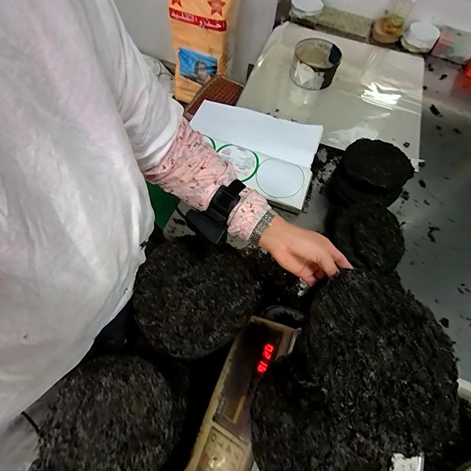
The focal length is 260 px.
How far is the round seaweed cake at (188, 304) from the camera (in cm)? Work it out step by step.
Edges: (132, 297), (259, 297)
Actual size ~ 21.7 cm
Size in pixels = 259 - 132 = 127 px
Distance from the camera = focal length * actual size / size in pixels = 260 * 21.7 / 127 = 44.4 cm
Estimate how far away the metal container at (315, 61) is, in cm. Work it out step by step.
Edges: (315, 37), (315, 90)
Actual size ~ 22.2 cm
Size in pixels = 90 - 37 = 53 px
Distance from the camera = focal length * actual size / size in pixels = 260 * 22.2 / 53 = 108.9 cm
